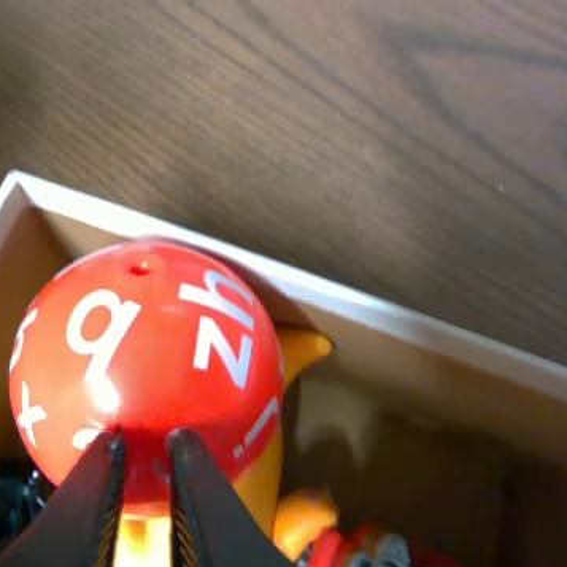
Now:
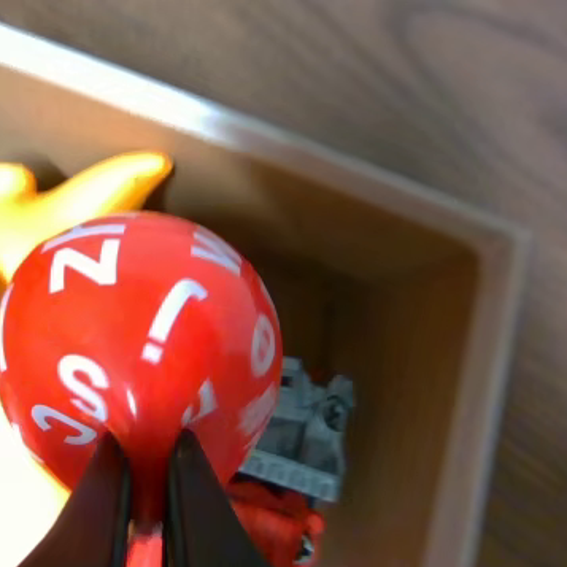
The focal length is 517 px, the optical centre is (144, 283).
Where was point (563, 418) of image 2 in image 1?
out of view
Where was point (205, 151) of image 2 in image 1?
[365, 336]
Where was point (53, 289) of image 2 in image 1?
hidden
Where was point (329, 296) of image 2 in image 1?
[508, 469]
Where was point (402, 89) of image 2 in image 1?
out of view
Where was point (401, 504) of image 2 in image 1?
out of view
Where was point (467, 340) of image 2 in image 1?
out of view
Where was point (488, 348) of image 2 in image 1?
out of view
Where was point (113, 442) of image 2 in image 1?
on the gripper
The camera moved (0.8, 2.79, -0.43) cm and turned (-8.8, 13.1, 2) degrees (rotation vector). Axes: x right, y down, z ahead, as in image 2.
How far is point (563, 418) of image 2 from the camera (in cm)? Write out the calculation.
Match in image 1: out of view, so can't triangulate
Depth ~ 24.0 cm
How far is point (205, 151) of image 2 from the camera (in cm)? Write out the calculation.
Match in image 1: (365, 336)
Lens distortion: small
Without the rotation = (365, 336) rotated by (8.8, -13.1, -2) degrees = (235, 250)
Parallax in y = 250 - 151 = 99 px
Pixels from centre = 250 - 283 = -33 px
Depth = (focal length * move down - pixels from centre * move ahead) / parallax = (517 * 2.79 - (-33) * (-0.43)) / 99 = (1442.43 - 14.19) / 99 = 1428.24 / 99 = 14.4 cm
